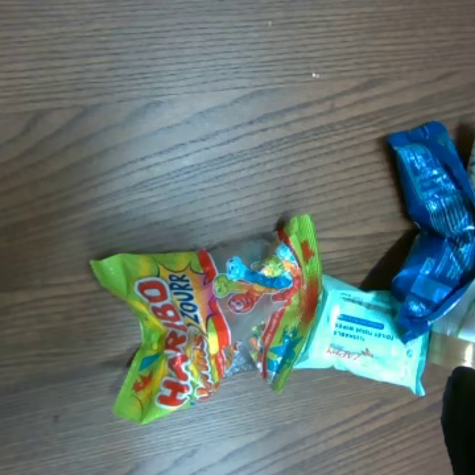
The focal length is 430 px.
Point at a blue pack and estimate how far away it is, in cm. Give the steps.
Pixel: (449, 255)
Endpoints: (437, 123), (442, 313)
Apparent size = sqrt((442 - 437)^2 + (313 - 123)^2) = 190 px
Real size: about 15.4 cm
Distance = focal length * real size / apparent size = 430 * 15.4 / 190 = 34.9 cm
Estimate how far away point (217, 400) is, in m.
0.359
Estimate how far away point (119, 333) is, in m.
0.335
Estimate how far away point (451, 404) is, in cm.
8.2
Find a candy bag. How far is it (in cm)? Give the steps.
Pixel: (355, 345)
Endpoints: (360, 375), (379, 290)
Apparent size = sqrt((379 - 360)^2 + (375 - 290)^2) = 87 px
Real size: about 7.1 cm
Distance = focal length * real size / apparent size = 430 * 7.1 / 87 = 35.1 cm
